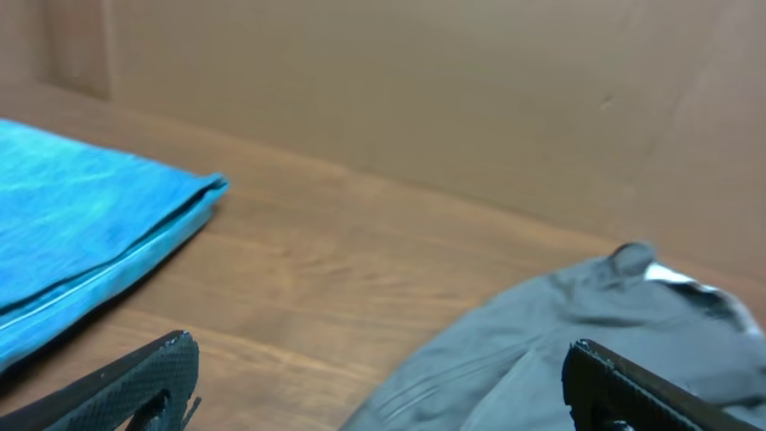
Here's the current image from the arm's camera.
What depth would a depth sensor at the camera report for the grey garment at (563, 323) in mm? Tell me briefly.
Close to 367 mm.
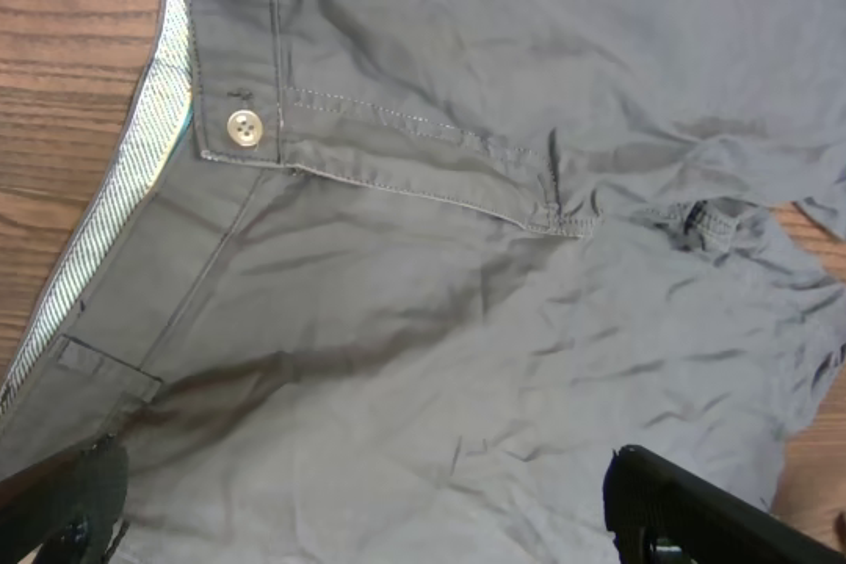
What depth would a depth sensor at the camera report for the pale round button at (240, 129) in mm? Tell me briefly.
Close to 229 mm.
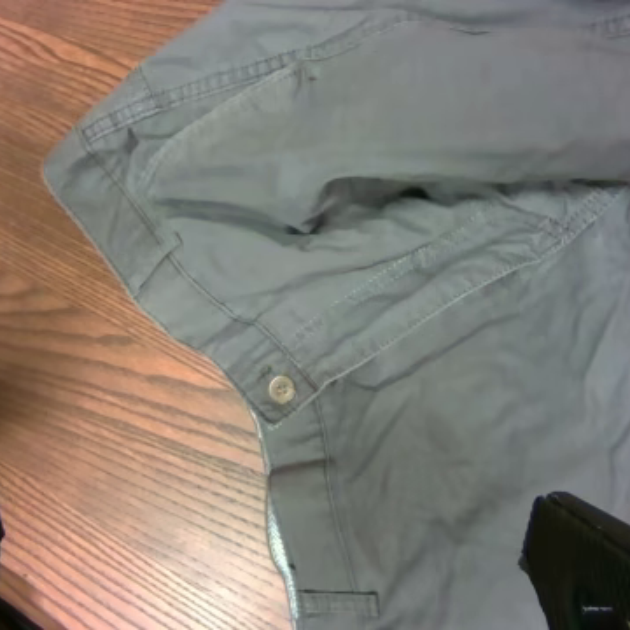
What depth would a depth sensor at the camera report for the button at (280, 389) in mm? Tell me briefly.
Close to 319 mm.
